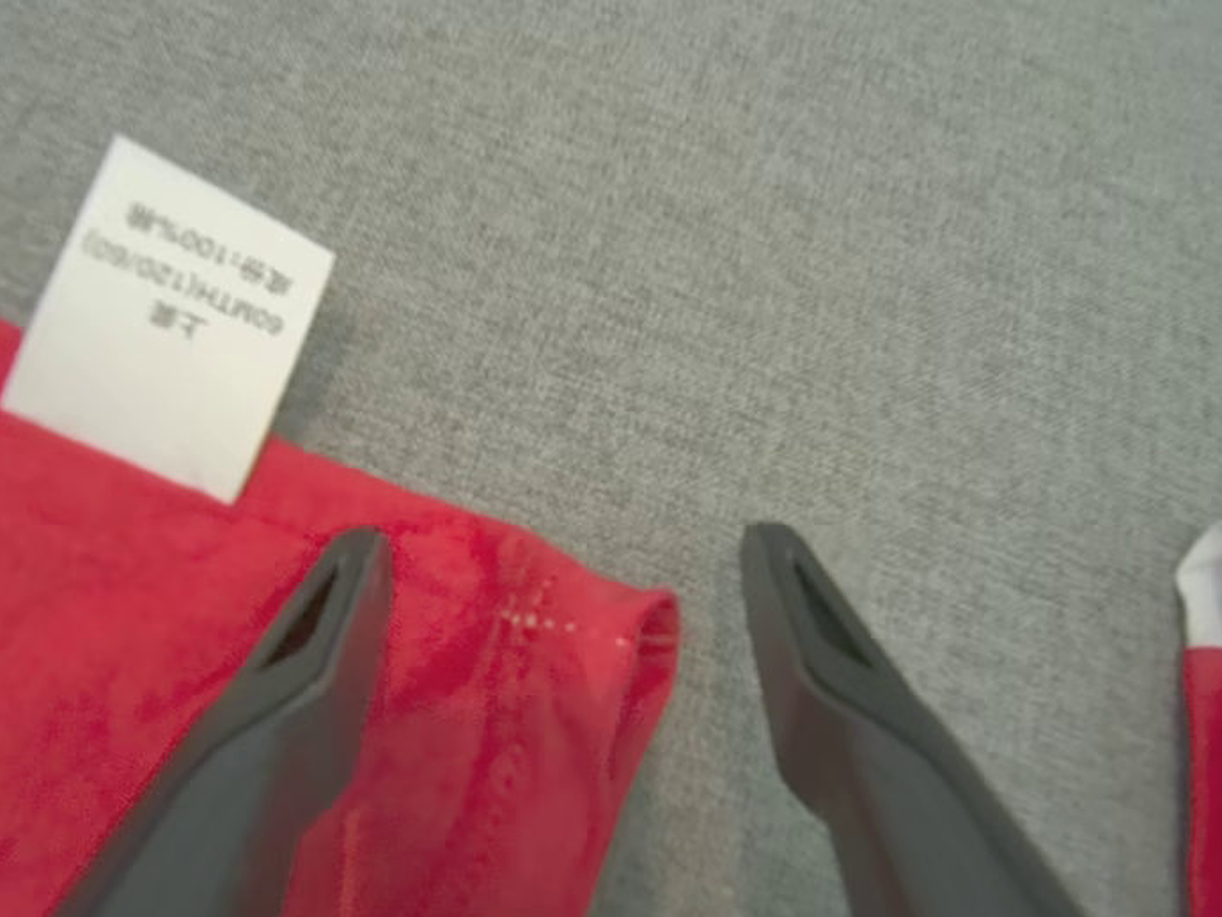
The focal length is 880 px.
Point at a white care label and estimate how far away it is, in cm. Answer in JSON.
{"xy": [187, 281], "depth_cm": 9.5}
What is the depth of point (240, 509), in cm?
10.5
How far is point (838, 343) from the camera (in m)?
0.130
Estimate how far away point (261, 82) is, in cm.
12.9
